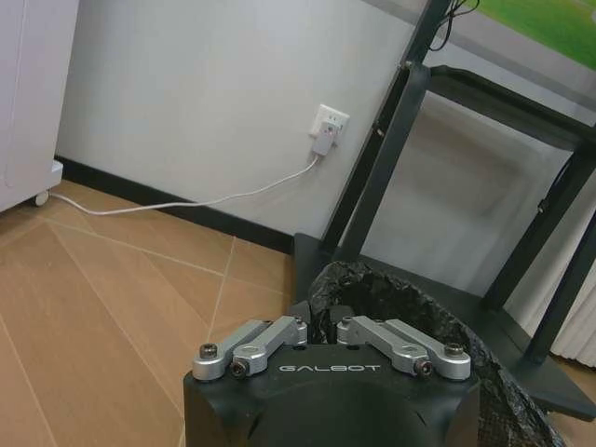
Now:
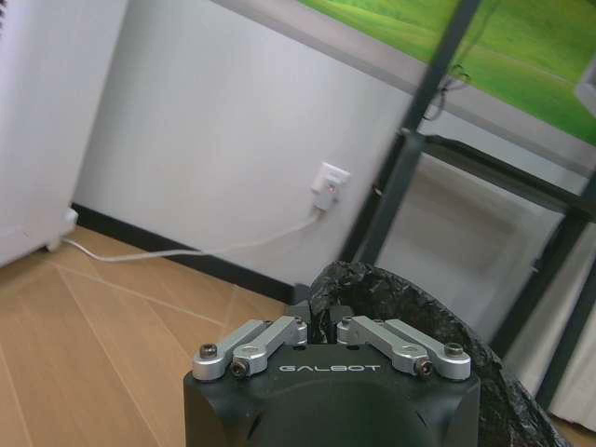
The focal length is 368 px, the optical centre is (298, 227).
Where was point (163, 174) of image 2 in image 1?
[151, 122]
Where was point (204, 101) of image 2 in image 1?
[190, 39]
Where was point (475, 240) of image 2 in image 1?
[479, 183]
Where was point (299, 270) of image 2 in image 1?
[299, 220]
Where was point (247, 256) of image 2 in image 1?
[244, 206]
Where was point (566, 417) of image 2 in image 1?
[563, 354]
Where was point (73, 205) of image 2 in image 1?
[58, 157]
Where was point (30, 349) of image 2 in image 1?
[25, 302]
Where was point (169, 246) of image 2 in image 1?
[163, 198]
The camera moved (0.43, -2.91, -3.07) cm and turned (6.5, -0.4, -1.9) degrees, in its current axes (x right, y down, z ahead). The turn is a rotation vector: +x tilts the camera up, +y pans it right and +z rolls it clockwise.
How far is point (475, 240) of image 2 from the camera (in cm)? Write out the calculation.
Match in image 1: (479, 183)
Lens distortion: small
Without the rotation = (479, 183) rotated by (-6.5, 0.4, 1.9) degrees = (482, 231)
Parallax in y = 231 − 240 = -9 px, too small to triangulate
Depth by eye ≈ 109.9 cm
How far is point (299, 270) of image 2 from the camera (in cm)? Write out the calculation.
Match in image 1: (299, 220)
Lens distortion: small
Without the rotation = (299, 220) rotated by (-6.5, 0.4, 1.9) degrees = (301, 262)
Parallax in y = 262 − 270 = -8 px, too small to triangulate
Depth by eye ≈ 110.1 cm
